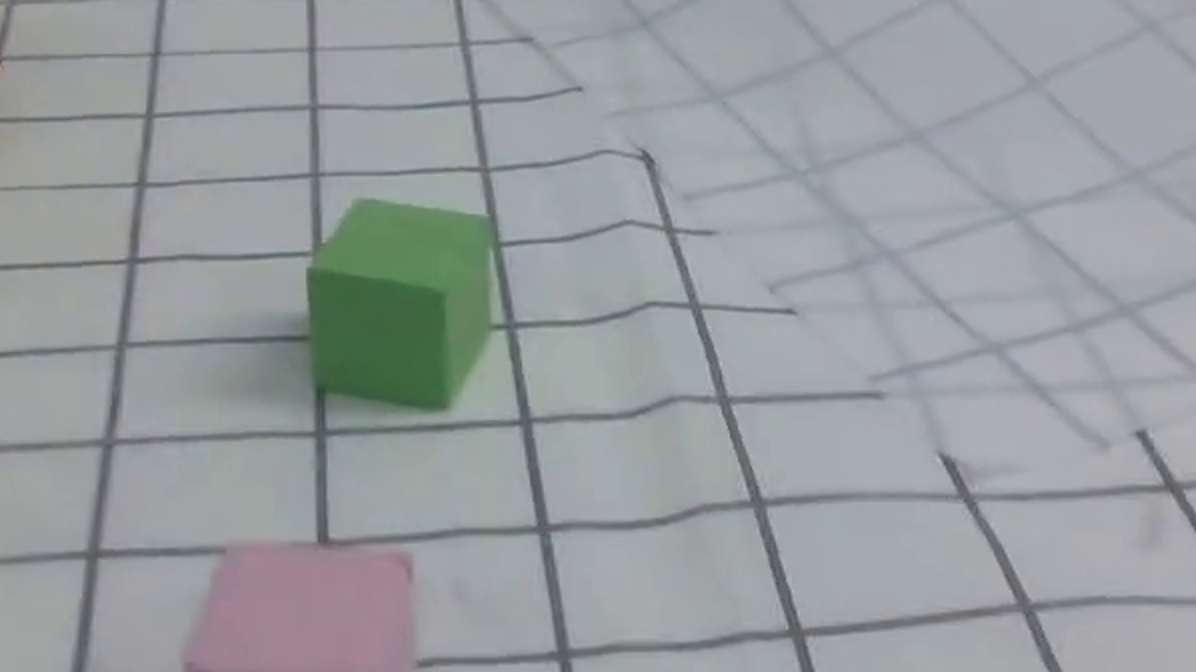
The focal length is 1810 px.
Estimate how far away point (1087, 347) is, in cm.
44.0
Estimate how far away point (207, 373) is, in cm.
43.2
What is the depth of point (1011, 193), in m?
0.496
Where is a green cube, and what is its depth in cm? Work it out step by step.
Pixel: (401, 273)
Opposite edges: (385, 401), (411, 206)
Size in the image = sqrt((411 - 385)^2 + (401 - 206)^2) = 197 px
Real size: about 4.6 cm
Distance = focal length * real size / size in the image = 1810 * 4.6 / 197 = 42.3 cm
